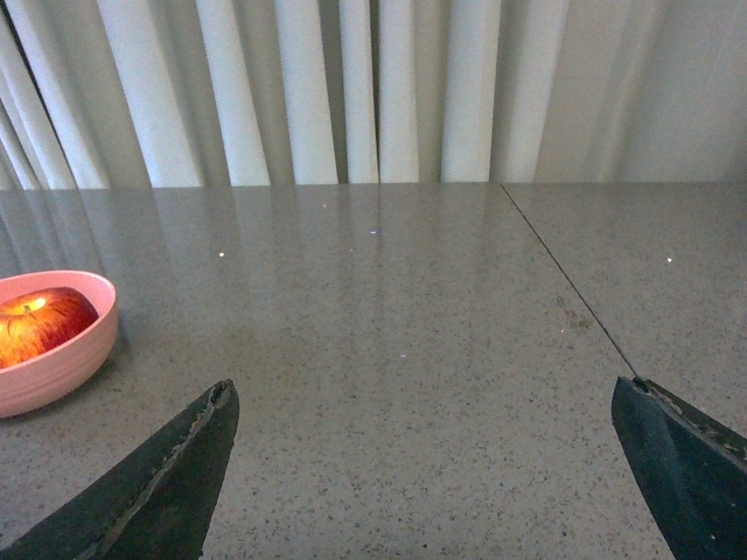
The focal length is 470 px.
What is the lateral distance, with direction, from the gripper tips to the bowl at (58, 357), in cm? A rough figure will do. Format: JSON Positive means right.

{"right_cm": -20}

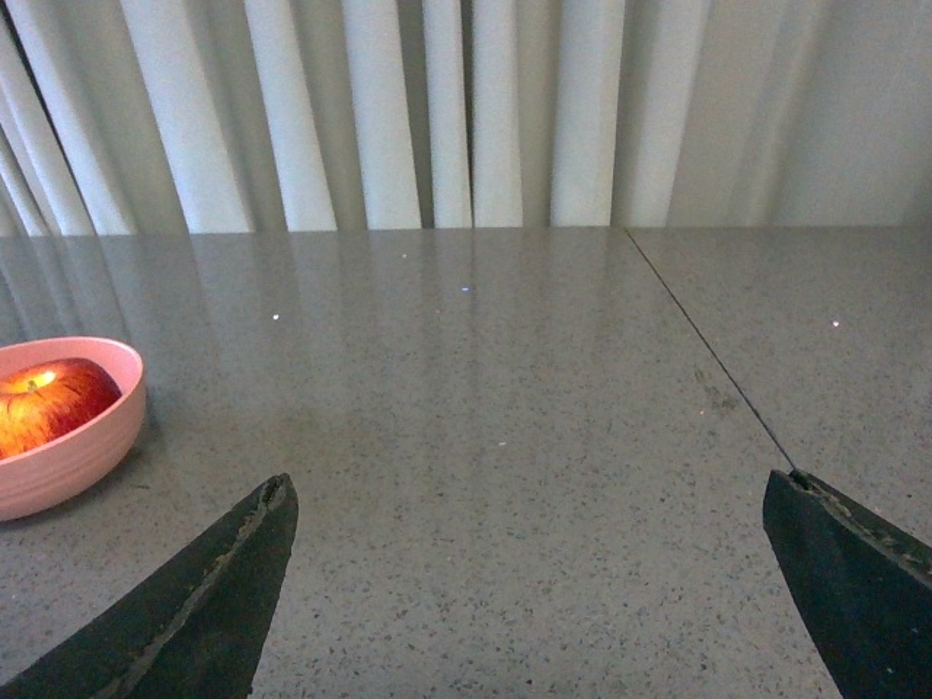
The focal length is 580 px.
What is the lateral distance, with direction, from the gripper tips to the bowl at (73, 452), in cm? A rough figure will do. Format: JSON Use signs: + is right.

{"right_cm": -20}

